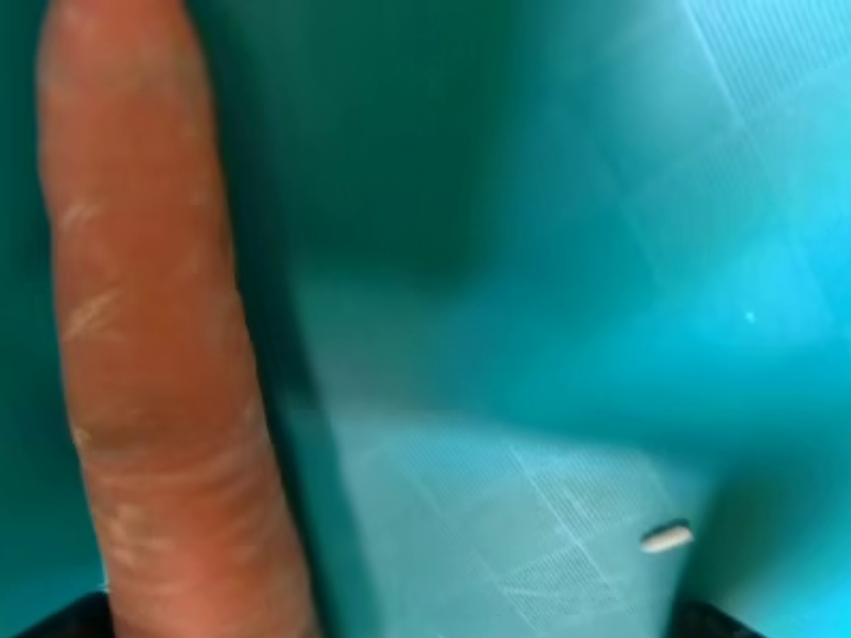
1. Which vertical direction in the image is the orange carrot from the teal tray near (662, 235)? Answer up or down.
down
2. Moving the teal tray near (662, 235) toward the orange carrot: is that a move to the left or to the right in this view?
left
